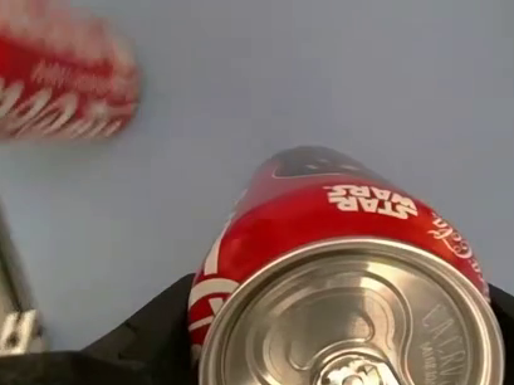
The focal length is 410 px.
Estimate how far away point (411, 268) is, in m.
0.07
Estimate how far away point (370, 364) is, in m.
0.07
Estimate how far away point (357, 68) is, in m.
0.21
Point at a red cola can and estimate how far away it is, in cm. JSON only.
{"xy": [355, 313], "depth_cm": 7.4}
